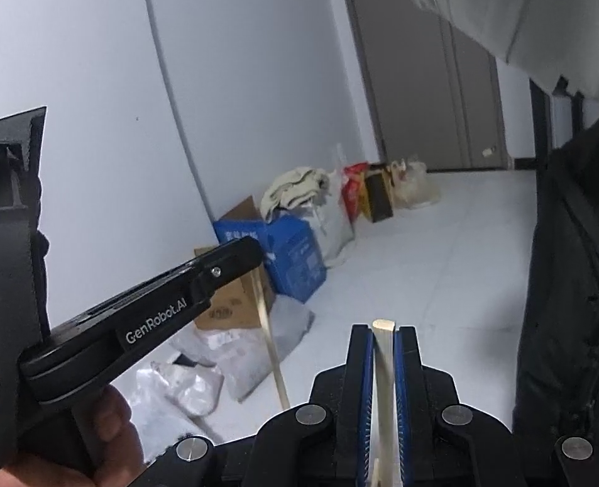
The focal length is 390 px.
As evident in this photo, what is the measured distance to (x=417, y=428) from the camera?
0.238 ft

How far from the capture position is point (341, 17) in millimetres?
2115

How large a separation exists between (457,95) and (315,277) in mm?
1427

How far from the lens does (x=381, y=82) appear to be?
2.268 metres

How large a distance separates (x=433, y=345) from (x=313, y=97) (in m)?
1.464

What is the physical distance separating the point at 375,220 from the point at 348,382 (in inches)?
73.82

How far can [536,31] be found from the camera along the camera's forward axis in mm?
165

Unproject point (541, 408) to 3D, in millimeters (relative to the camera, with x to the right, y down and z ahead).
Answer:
(235, 172, 309)

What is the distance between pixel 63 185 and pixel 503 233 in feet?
5.365

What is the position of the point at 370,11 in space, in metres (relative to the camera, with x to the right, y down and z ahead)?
(0.370, -1.430, 2.055)

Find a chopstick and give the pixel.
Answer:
[383,404]

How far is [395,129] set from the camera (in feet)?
7.826

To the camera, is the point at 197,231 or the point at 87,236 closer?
the point at 87,236

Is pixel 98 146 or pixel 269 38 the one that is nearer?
pixel 98 146

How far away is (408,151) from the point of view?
2.420 metres

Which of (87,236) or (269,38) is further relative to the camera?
(269,38)

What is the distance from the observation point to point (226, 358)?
112.9 cm

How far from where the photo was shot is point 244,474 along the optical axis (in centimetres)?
6.6
